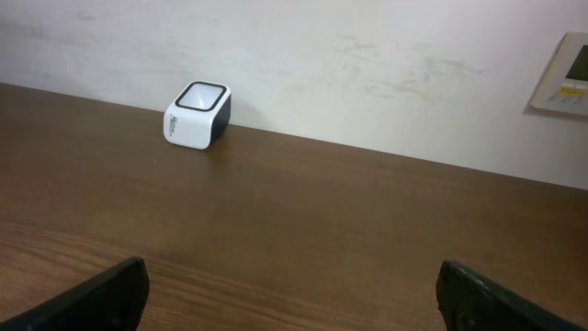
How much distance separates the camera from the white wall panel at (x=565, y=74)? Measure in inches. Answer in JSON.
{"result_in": 20}
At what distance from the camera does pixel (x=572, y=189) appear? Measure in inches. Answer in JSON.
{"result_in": 23}
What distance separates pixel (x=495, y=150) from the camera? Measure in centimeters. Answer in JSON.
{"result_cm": 59}
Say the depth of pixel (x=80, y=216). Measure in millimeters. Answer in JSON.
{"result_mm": 353}
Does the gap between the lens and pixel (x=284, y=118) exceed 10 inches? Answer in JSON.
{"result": true}
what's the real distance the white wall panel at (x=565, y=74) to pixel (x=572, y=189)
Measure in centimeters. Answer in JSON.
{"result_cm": 24}
